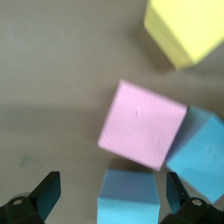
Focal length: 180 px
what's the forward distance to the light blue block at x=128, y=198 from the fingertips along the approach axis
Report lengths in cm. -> Close to 1.2 centimeters.
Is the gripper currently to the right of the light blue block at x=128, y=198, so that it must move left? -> Nope.
